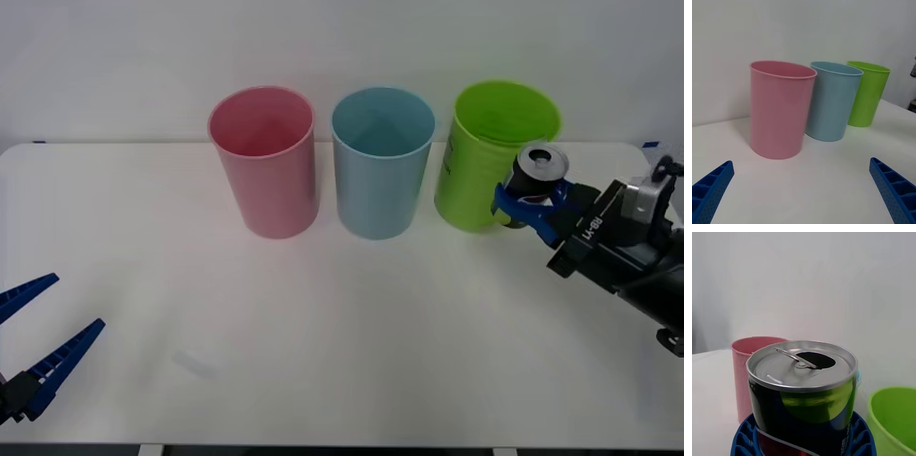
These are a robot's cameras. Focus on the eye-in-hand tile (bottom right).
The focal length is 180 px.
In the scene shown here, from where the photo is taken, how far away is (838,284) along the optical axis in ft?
1.65

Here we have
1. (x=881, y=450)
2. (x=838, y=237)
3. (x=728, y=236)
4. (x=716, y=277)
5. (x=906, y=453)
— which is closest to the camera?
(x=906, y=453)

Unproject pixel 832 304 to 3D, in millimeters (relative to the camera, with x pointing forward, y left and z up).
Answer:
(528, -80, 113)

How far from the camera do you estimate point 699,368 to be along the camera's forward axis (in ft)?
2.63

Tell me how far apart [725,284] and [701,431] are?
754 mm

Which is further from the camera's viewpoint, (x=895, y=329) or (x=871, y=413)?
(x=895, y=329)

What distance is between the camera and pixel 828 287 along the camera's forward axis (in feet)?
1.74

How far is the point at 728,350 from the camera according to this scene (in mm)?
1055

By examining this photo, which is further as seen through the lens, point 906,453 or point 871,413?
point 871,413

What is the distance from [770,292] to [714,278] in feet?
1.73

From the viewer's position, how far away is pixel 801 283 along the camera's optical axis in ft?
1.97

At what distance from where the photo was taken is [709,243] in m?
1.00

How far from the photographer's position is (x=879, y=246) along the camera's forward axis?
41.5cm

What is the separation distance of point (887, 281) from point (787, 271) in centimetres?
34.5

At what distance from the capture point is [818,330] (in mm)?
581

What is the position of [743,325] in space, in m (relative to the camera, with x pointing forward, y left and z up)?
(0.916, 0.299, 0.092)

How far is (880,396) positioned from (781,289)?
20.14 inches

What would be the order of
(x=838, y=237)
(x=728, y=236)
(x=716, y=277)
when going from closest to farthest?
1. (x=838, y=237)
2. (x=728, y=236)
3. (x=716, y=277)

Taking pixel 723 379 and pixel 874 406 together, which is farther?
pixel 723 379

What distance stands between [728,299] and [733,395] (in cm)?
57.0

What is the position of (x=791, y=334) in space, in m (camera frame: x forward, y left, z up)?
(0.675, 0.044, 0.035)

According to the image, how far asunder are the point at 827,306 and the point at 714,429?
460 mm

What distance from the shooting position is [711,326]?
1.22 metres
